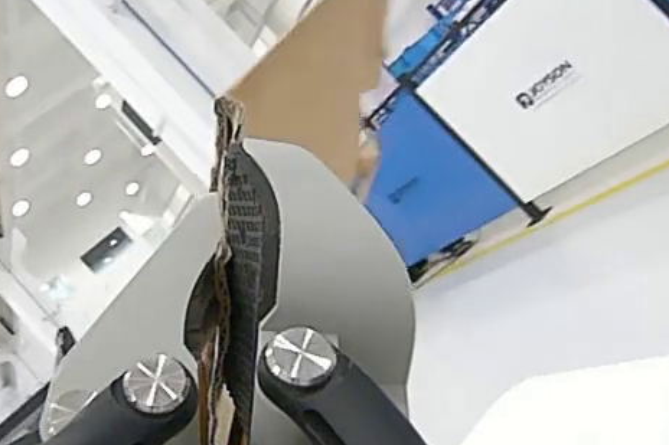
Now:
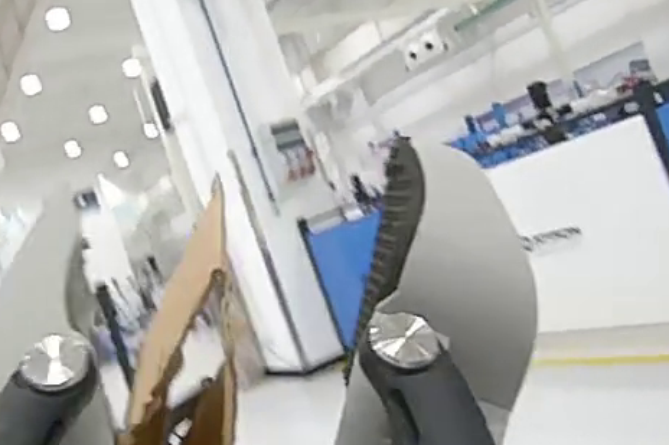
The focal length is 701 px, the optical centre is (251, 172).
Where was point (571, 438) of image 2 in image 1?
[644, 258]
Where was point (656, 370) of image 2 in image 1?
out of view
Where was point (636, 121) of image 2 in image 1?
out of view
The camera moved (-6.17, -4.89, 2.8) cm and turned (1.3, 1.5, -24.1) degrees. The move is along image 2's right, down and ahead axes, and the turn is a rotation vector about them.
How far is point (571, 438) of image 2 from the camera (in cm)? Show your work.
In image 1: (644, 258)
Lens distortion: too large to triangulate
Estimated depth ≈ 244.5 cm
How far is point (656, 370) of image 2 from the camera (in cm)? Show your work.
In image 1: out of view, so can't triangulate
Estimated depth ≈ 275.1 cm
